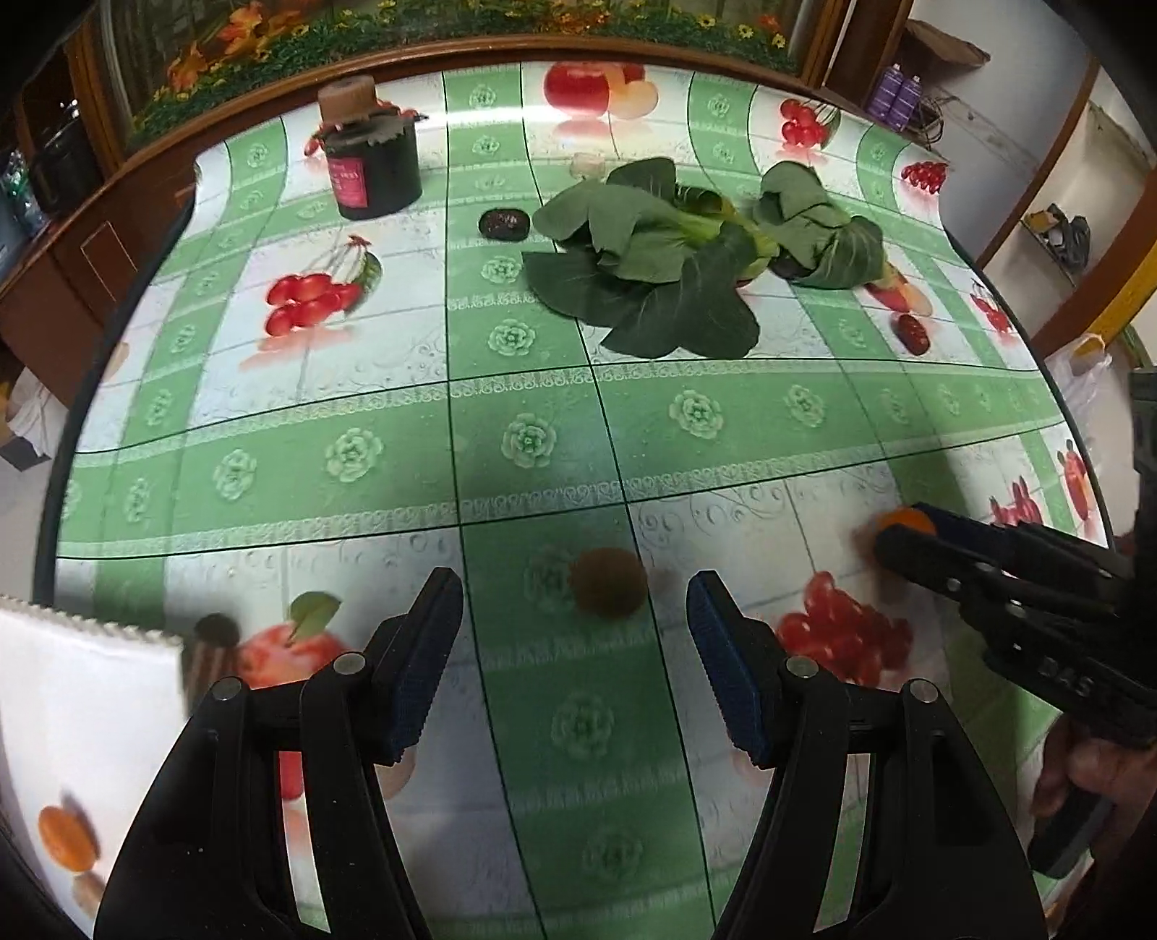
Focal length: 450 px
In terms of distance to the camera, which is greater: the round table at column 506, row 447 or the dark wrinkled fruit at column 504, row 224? The dark wrinkled fruit.
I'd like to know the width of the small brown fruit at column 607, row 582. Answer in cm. Around 2.7 cm.
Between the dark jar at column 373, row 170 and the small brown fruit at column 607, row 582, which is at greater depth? The dark jar.
